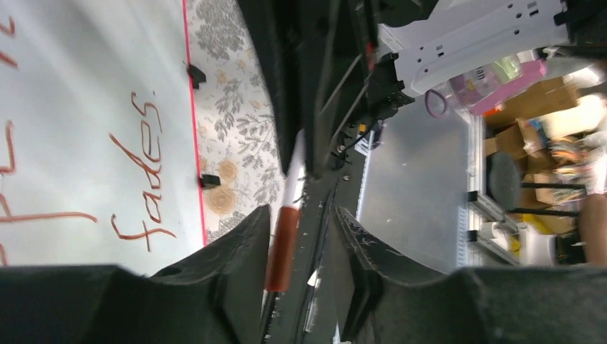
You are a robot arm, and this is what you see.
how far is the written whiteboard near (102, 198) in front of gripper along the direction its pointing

Around 1.8 inches.

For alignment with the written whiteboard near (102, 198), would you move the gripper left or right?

Left.

